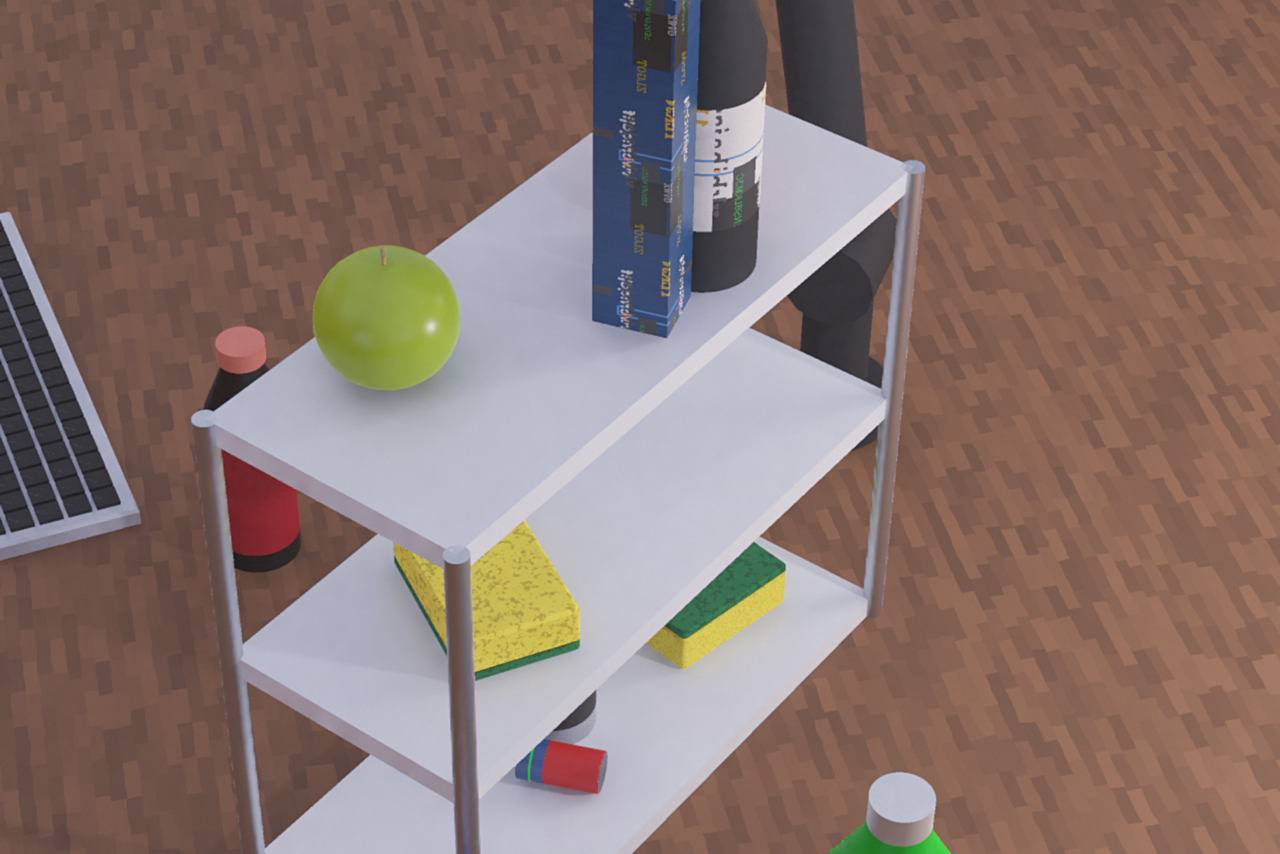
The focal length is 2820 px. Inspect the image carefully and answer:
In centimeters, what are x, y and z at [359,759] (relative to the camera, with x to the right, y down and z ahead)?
(-16.9, 20.0, 169.4)

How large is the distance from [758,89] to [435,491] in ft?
0.86

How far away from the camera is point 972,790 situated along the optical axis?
168.2 centimetres

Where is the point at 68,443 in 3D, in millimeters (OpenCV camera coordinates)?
(-383, 11, 1890)

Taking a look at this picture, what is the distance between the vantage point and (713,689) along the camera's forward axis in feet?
5.65

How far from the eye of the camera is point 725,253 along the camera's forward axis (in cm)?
147.1

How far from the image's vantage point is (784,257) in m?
1.51

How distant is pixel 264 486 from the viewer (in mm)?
1771

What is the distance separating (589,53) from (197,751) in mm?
805

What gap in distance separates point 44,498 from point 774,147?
1.866 feet

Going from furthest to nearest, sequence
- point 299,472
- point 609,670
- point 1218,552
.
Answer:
1. point 1218,552
2. point 609,670
3. point 299,472

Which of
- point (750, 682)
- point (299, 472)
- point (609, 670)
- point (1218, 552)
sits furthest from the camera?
point (1218, 552)

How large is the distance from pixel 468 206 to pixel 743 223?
68.7cm

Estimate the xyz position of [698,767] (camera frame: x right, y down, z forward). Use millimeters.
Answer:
(35, 202, 1673)

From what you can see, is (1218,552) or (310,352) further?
(1218,552)

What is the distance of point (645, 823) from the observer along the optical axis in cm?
163.9

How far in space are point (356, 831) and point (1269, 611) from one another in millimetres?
603

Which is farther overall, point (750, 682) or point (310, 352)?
point (750, 682)

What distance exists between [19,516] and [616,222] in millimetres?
591

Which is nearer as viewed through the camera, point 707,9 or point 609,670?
point 707,9

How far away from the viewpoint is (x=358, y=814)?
1.64m

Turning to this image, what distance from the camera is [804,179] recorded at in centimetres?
156.4

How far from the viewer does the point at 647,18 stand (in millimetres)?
1334
